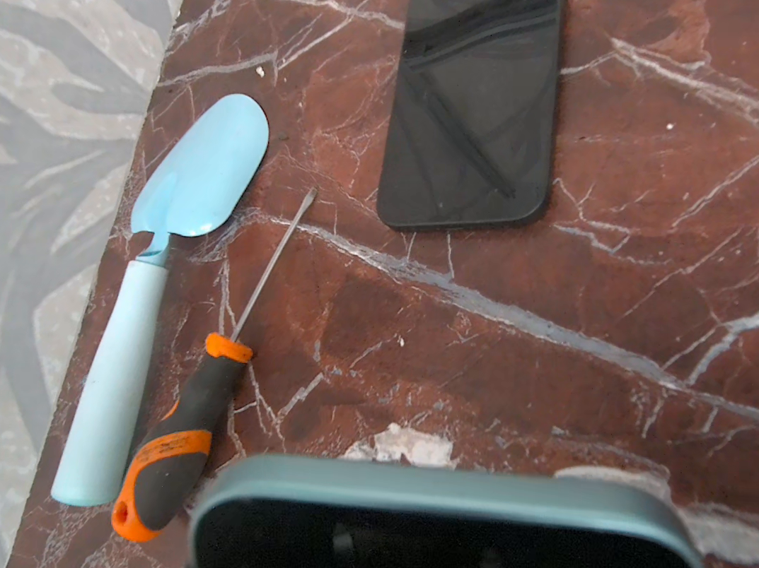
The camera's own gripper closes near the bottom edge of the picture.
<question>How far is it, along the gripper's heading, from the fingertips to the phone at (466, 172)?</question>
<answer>Approx. 11.8 cm</answer>
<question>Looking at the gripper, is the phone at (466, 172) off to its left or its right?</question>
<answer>Right</answer>
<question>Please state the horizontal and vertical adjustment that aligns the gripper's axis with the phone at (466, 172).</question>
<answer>1.3 cm to the right, then 3.9 cm up</answer>
